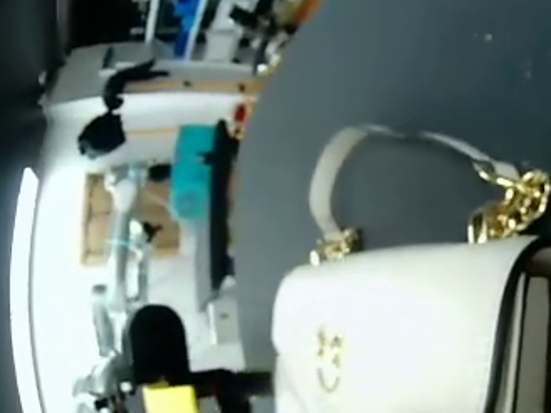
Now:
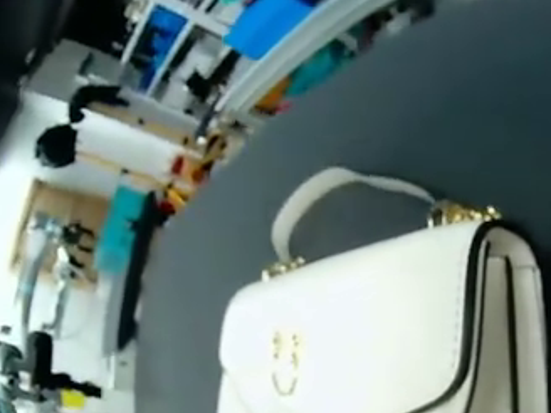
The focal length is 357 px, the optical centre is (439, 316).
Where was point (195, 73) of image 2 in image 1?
[236, 9]
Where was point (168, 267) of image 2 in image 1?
[268, 129]
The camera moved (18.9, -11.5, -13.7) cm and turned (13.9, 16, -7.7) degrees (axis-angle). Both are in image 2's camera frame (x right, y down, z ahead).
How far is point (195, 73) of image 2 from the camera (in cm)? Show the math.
In image 1: (236, 9)
Lens distortion: too large to triangulate
Depth ≈ 123.9 cm
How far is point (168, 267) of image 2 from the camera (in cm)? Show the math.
In image 1: (268, 129)
Lens distortion: too large to triangulate
Depth ≈ 53.8 cm
